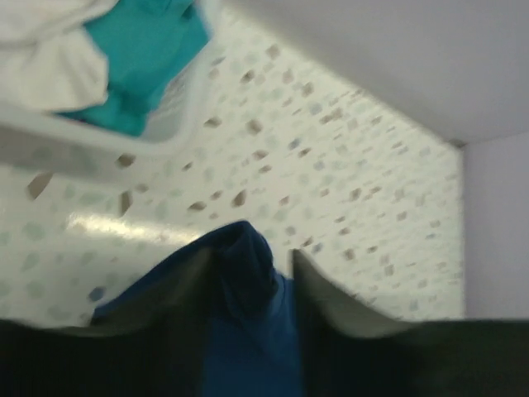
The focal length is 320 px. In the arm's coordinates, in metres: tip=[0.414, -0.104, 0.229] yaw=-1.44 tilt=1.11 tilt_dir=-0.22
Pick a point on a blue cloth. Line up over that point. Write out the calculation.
Blue cloth: pixel (150, 39)
Where the gripper would land: (135, 253)
Error right in the picture ~ -0.026 m (measured parallel to the ground, though from here the point appears right of the landing spot)
Error up in the picture ~ 0.163 m
Picture right, in the arm's axes = (cos(yaw), sin(yaw)) = (cos(-1.44), sin(-1.44)) = (0.130, -0.991)
Picture up, in the arm's axes = (-sin(yaw), cos(yaw)) = (0.991, 0.130)
Move = error right * picture right + error up * picture up = -0.026 * (0.130, -0.991) + 0.163 * (0.991, 0.130) = (0.158, 0.047) m
New position = tip + move = (0.414, -0.104) + (0.158, 0.047) = (0.572, -0.057) m
Distance to move = sqrt(0.158**2 + 0.047**2) = 0.165 m
Lined up before moving (within 0.02 m)? 0.165 >= 0.02, so no
